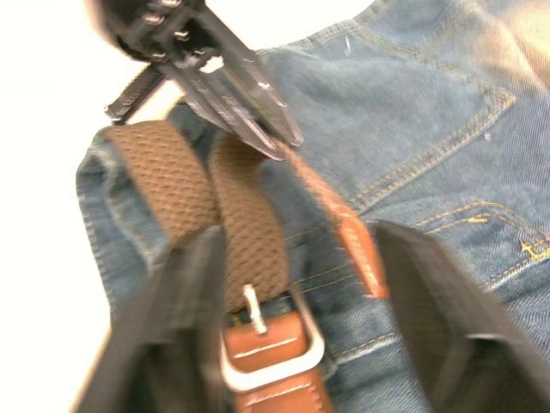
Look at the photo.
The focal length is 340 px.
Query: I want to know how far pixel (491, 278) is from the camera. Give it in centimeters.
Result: 15.4 centimeters, roughly.
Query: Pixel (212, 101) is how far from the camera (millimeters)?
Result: Roughly 147 millimeters.
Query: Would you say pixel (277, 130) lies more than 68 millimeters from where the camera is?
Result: yes
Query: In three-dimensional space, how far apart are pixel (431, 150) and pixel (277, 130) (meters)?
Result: Somewhere around 0.116 meters.
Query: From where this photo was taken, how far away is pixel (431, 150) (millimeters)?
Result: Around 209 millimeters.
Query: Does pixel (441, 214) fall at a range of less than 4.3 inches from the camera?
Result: no
